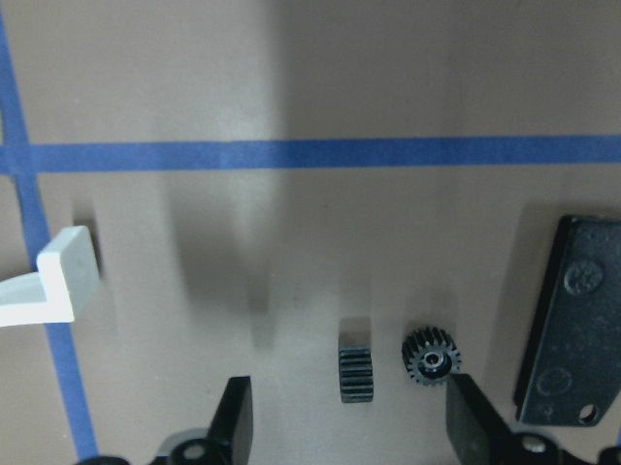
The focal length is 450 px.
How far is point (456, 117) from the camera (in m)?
0.16
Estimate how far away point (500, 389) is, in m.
0.20
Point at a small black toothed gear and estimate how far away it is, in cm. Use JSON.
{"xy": [430, 353], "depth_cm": 18.2}
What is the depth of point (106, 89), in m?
0.15
